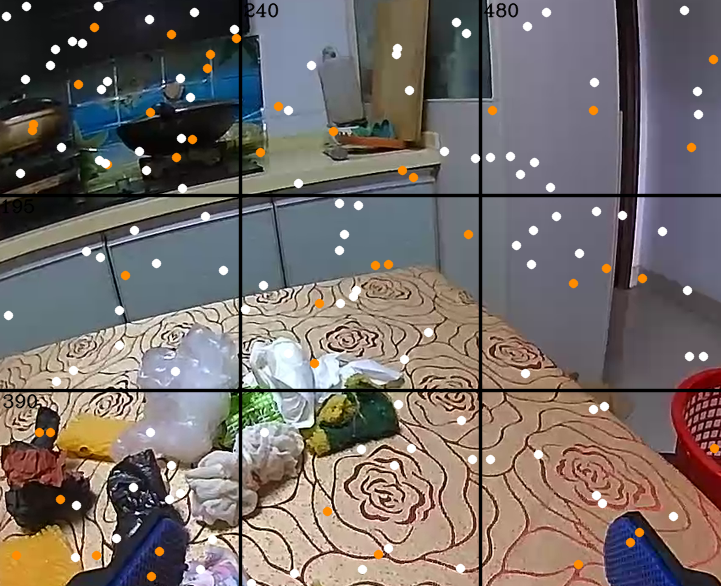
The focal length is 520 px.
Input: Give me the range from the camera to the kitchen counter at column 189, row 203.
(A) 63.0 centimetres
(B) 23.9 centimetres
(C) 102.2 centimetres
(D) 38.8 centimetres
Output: C
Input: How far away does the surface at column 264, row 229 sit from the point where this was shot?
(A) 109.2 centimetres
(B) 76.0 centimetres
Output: A
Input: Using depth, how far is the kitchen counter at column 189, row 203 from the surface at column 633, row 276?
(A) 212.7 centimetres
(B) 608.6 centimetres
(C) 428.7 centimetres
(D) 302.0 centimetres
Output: A
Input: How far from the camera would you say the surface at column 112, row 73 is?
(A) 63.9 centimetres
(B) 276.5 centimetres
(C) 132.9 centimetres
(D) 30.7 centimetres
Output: C
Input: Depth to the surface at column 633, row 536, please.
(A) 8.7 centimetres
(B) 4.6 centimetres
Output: A
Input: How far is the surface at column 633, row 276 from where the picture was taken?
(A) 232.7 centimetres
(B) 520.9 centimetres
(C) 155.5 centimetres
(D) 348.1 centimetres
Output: A
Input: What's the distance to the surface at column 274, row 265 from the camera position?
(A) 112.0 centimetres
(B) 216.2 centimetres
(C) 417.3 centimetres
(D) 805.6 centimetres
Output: A
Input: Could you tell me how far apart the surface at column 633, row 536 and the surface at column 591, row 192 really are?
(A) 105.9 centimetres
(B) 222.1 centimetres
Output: A
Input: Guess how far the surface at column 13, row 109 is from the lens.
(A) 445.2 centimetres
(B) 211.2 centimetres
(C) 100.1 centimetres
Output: C
